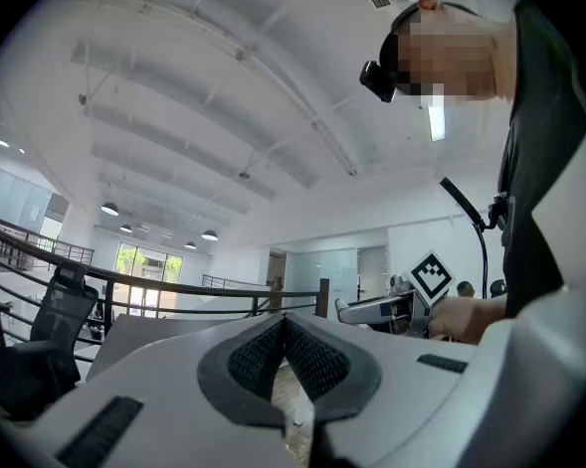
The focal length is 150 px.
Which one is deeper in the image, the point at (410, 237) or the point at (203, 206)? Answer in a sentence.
Comparing how far the point at (203, 206) and the point at (410, 237) are from the camera, the farther is the point at (203, 206).

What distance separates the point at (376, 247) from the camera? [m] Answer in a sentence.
From where the picture was taken, the point at (376, 247) is about 4.37 meters away.

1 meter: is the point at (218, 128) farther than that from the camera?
yep

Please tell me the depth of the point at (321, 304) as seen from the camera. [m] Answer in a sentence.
The estimated depth of the point at (321, 304) from the camera is 2.72 meters.

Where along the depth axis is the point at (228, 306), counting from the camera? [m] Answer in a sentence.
Seen from the camera, the point at (228, 306) lies at a depth of 2.73 meters.

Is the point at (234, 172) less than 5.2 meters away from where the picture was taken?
yep

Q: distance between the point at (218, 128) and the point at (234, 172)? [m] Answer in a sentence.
The estimated distance from the point at (234, 172) to the point at (218, 128) is 1.36 meters.

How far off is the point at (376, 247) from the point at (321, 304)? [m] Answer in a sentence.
distance from the point at (321, 304) to the point at (376, 247) is roughly 2.79 meters

